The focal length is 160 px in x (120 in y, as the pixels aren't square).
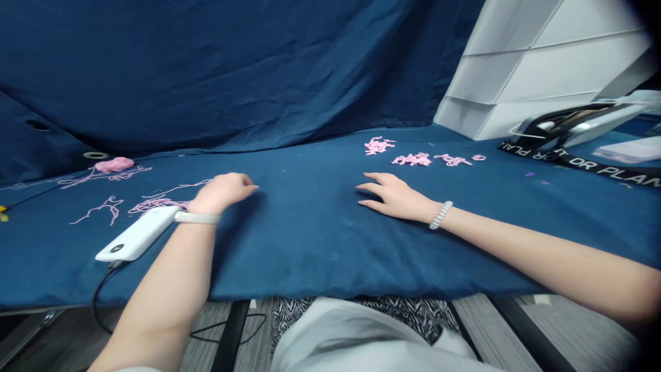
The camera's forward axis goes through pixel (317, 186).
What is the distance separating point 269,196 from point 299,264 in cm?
21.1

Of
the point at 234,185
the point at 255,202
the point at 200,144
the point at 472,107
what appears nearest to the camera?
the point at 234,185

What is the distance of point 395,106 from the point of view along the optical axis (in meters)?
0.59

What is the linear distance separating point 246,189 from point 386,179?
0.27 m

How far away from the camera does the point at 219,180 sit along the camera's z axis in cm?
28.3

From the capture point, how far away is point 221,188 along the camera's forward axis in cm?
26.8

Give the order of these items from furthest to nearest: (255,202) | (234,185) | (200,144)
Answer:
(200,144)
(255,202)
(234,185)

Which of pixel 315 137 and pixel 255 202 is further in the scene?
pixel 315 137

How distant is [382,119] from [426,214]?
0.58 meters

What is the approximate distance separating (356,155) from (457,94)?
1.298 feet

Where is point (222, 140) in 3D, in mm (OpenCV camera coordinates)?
(-393, -250, 673)

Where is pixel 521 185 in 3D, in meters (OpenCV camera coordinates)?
(0.395, 0.001, 0.314)

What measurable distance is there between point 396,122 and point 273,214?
0.65 m

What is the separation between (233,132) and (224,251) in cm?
59.6

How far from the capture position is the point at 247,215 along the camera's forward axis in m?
0.35

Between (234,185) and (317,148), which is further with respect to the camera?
(317,148)

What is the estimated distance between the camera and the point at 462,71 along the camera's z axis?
47.6cm

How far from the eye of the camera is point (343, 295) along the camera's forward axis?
211 millimetres

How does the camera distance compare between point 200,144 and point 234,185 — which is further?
point 200,144

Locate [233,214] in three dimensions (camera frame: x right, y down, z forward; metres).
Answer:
(-0.184, 0.085, 0.356)

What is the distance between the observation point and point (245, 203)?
386mm

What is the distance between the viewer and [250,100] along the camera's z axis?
55.5cm

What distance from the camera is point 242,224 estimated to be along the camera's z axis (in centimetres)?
33.1
